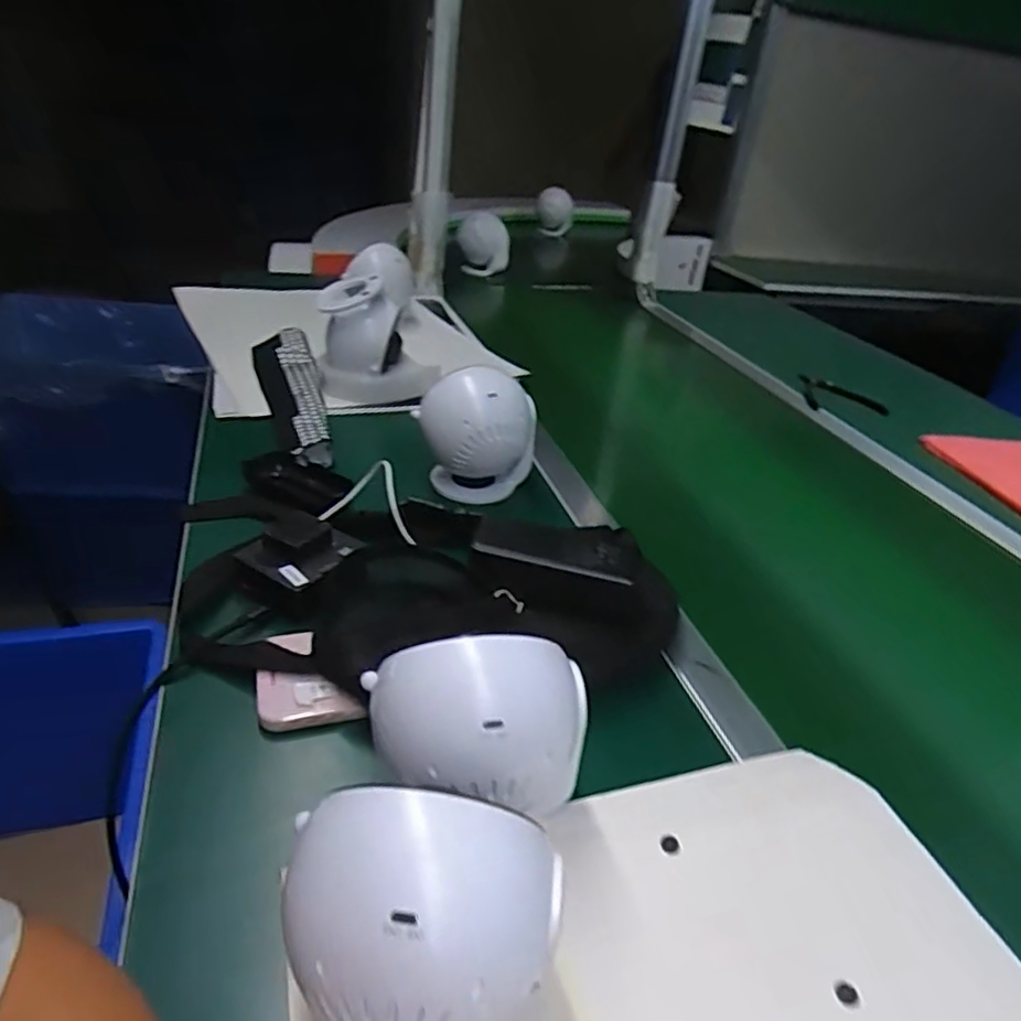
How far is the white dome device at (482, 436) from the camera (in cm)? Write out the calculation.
Opposite edges: (474, 365), (474, 505)
Actual span ~ 13.7 cm
Apparent span = 505 - 365 = 140 px
Focal length ~ 710 px
Distance from the camera = focal length * actual span / apparent span = 710 * 13.7 / 140 = 69.5 cm
